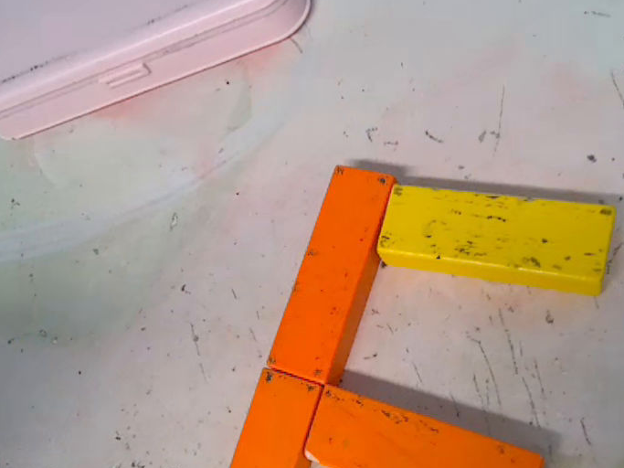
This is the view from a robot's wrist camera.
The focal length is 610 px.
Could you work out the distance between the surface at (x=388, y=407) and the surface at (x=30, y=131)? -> Approx. 0.274m
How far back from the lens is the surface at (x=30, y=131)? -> Approx. 0.393m
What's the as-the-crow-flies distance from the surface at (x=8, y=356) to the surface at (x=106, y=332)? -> Approx. 0.064m
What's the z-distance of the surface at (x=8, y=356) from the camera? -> Approx. 0.344m
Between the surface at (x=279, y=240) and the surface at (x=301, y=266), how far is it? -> Approx. 0.018m
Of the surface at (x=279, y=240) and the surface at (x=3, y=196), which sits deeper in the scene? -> The surface at (x=3, y=196)
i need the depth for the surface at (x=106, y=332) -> Approx. 0.323m
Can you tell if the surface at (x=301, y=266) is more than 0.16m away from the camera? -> Yep
